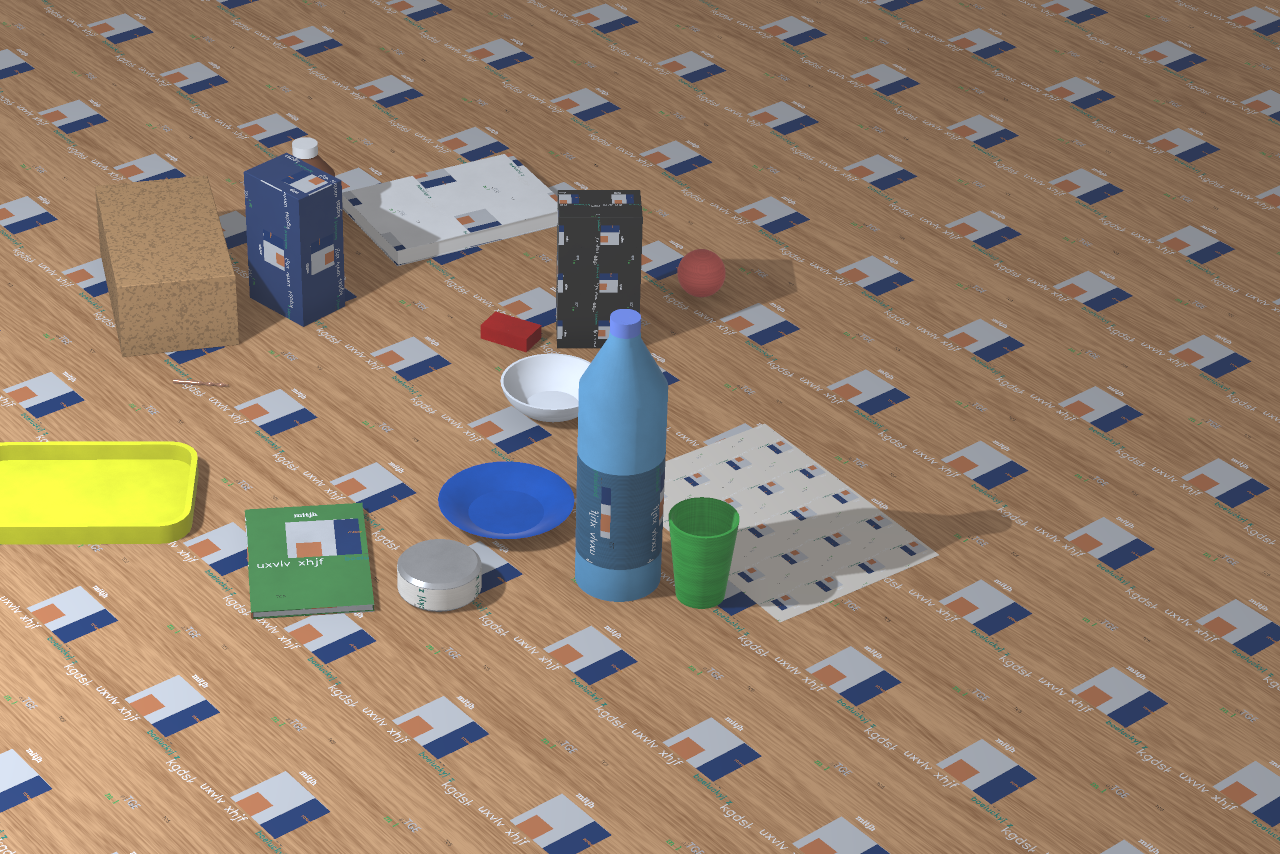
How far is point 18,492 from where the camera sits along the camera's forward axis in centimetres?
319.9

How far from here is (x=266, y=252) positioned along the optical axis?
348.7 centimetres

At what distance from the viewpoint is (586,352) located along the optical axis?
346.9cm

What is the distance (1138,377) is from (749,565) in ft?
1.95

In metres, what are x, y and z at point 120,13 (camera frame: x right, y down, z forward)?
(-0.713, -0.568, 4.167)

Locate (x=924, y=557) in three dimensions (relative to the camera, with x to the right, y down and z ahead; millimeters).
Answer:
(295, 135, 3152)

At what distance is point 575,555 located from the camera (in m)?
3.09

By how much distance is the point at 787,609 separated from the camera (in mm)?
3070

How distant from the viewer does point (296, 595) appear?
10.011ft

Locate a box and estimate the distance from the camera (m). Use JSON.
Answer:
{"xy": [295, 239], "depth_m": 3.438}

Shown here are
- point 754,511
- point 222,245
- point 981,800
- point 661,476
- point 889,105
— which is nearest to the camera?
point 981,800

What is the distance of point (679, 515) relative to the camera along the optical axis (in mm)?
3059

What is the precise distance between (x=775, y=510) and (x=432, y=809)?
597 mm

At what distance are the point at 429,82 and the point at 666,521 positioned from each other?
1.04 meters

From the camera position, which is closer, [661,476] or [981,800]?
[981,800]

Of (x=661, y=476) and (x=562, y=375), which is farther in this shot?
(x=562, y=375)

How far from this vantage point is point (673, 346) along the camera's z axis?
348.5cm

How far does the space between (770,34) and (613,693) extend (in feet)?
4.83
